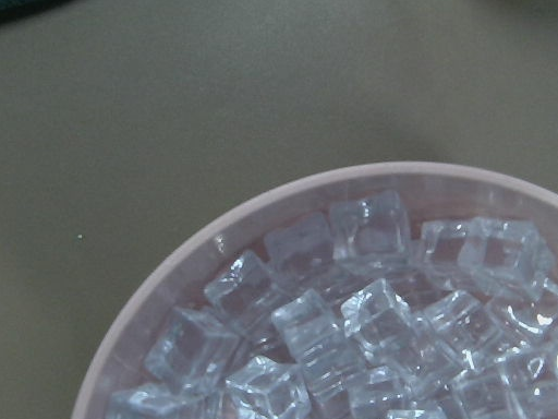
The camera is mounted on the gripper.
[request] Please report the distance between the lens and point <350, 244>.
a) 174 mm
b) 382 mm
[reply] a) 174 mm
[request] Looking at this photo, is point <508, 331> or point <453, 112> farther from where the picture was taken?
a) point <453, 112>
b) point <508, 331>
[reply] a) point <453, 112>
[request] Can you tell how far point <465, 322> is from the camera?
a) 880 mm
b) 190 mm
c) 528 mm
d) 316 mm
[reply] b) 190 mm
[request] Tell me the distance from the viewpoint to point <463, 162>.
a) 154 mm
b) 241 mm
[reply] b) 241 mm
